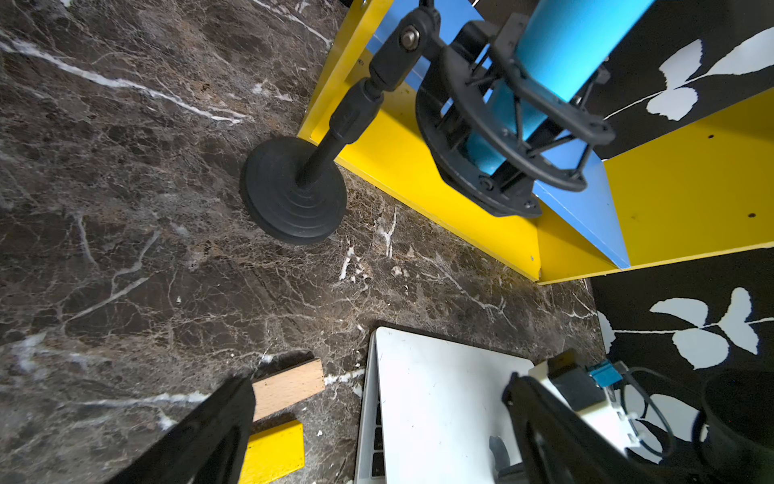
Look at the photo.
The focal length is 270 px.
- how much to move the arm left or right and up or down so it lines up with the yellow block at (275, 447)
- The offset is 7.8 centimeters left and 13.7 centimeters down.
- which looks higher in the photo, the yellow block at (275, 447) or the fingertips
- In the photo, the fingertips appear higher than the yellow block at (275, 447).
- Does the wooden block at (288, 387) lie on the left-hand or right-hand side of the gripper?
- For the wooden block at (288, 387), it's left.
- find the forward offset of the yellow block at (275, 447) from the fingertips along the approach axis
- Close to 5.2 centimeters.
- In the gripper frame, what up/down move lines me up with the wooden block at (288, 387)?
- The up/down move of the end effector in its own frame that lines it up with the wooden block at (288, 387) is 11.4 centimeters down.
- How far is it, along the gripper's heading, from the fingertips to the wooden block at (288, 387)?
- Something like 8.2 centimeters.
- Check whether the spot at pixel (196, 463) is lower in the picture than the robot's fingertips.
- Yes.
